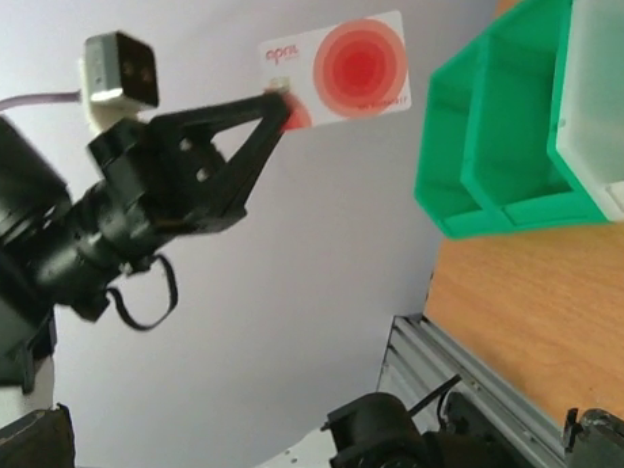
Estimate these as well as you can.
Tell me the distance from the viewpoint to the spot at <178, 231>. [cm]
31.2 centimetres

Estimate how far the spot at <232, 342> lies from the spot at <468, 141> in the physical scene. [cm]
43.0 centimetres

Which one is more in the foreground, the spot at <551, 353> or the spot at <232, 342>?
the spot at <551, 353>

